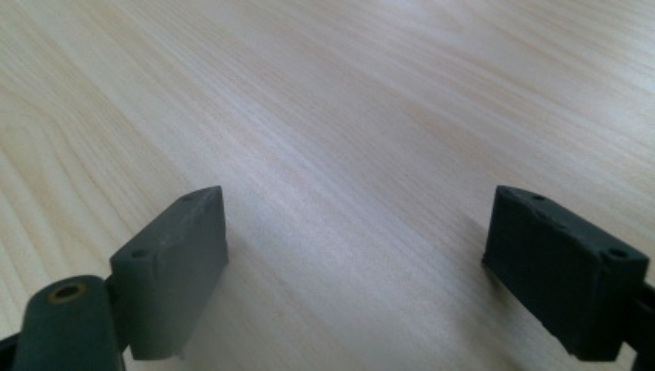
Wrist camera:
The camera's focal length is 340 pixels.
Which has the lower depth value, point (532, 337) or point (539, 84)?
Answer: point (532, 337)
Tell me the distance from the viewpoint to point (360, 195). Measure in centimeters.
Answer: roughly 11.2 cm
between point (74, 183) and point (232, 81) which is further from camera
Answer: point (232, 81)
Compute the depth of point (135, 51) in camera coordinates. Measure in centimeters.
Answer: roughly 14.6 cm
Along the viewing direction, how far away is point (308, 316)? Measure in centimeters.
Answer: roughly 9.4 cm
